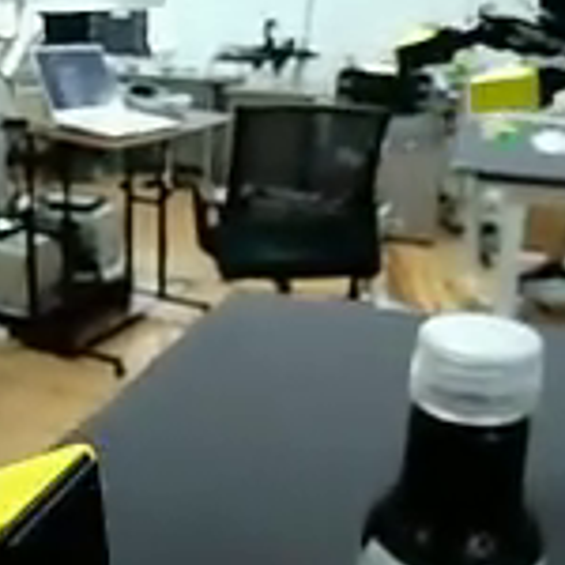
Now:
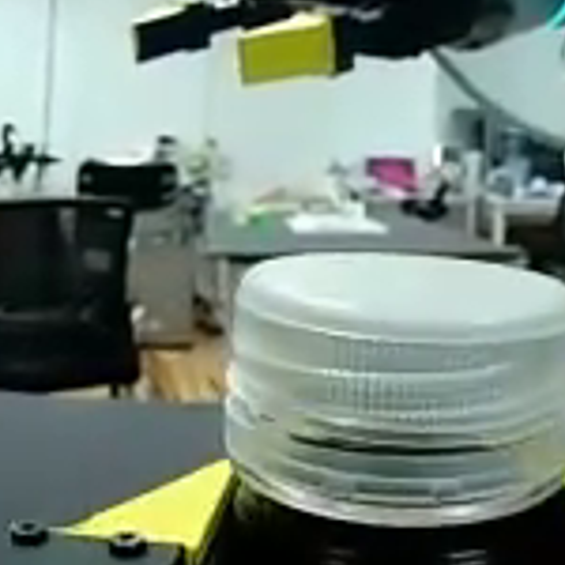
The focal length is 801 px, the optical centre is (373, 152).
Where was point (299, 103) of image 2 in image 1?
hidden
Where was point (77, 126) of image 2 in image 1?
[338, 17]
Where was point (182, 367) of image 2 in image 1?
[420, 264]
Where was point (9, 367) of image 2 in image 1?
[259, 255]
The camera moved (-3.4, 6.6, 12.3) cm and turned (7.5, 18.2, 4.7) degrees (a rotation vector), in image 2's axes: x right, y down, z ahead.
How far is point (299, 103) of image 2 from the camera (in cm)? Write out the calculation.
Same point in image 1: hidden, so can't triangulate
Depth by eye ≈ 422.2 cm
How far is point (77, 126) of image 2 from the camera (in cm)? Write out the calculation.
Same point in image 1: (338, 17)
Lens distortion: too large to triangulate
Depth by eye ≈ 402.3 cm
